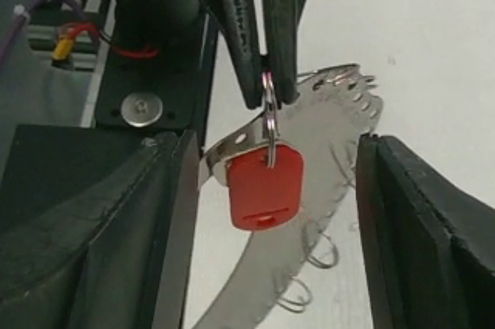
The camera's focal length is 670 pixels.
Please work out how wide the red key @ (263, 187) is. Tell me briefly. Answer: The true width of the red key @ (263, 187) is 0.021 m.
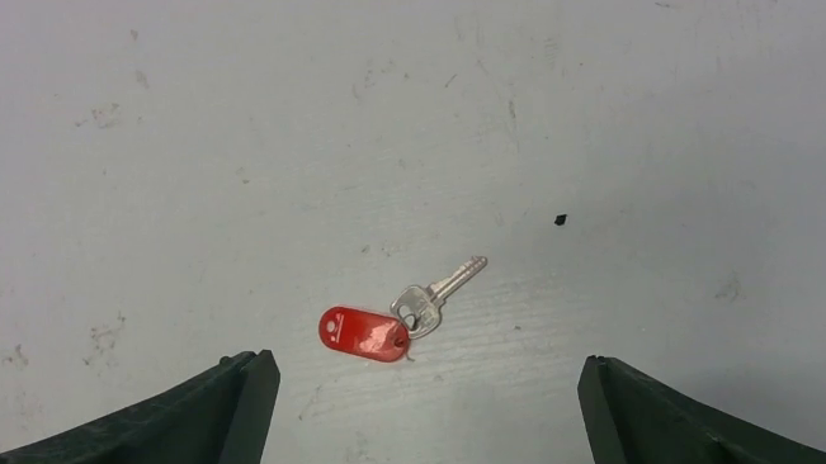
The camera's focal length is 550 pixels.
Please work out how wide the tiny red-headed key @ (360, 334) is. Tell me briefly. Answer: The true width of the tiny red-headed key @ (360, 334) is 0.021 m.
